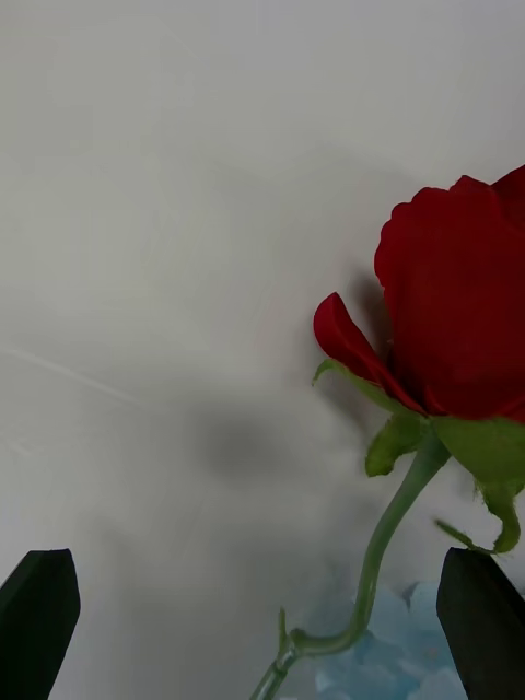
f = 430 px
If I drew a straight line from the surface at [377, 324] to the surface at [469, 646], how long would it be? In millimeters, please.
I'd say 87 mm.

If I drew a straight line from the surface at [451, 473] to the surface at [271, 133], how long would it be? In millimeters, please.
I'd say 128 mm.

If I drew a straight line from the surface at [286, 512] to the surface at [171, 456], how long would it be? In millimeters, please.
I'd say 46 mm.

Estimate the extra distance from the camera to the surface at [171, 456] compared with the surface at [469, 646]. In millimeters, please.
By about 56 mm.

